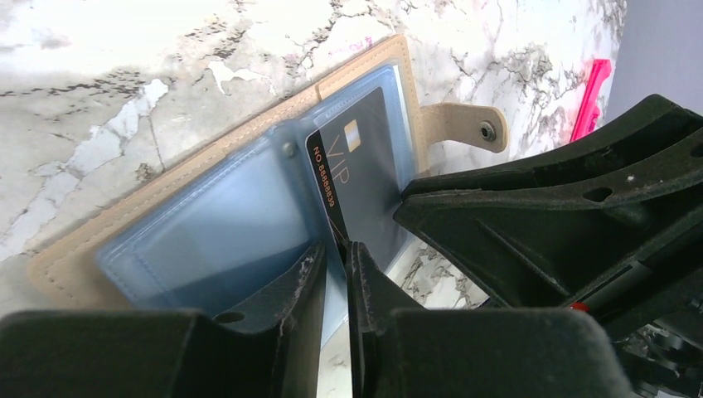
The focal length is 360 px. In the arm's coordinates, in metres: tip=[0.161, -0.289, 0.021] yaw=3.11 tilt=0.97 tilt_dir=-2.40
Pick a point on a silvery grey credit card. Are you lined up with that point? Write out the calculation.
Silvery grey credit card: at (350, 149)
Where the gripper would land if lowered vertically: (332, 246)
Error right in the picture ≈ 0.011 m
Error up in the picture ≈ 0.040 m
Picture right, in the arm's axes = (cos(yaw), sin(yaw)) = (cos(3.11), sin(3.11)) = (-1.000, 0.032)
Picture up, in the arm's axes = (-sin(yaw), cos(yaw)) = (-0.032, -1.000)
Move = error right × picture right + error up × picture up = 0.011 × (-1.000, 0.032) + 0.040 × (-0.032, -1.000) = (-0.012, -0.040) m
Goal = tip + move = (0.161, -0.289) + (-0.012, -0.040) = (0.149, -0.329) m
Length of the move = √((-0.012)² + (-0.040)²) = 0.042 m
Lined up (within 0.02 m)? 0.042 ≥ 0.02, so no
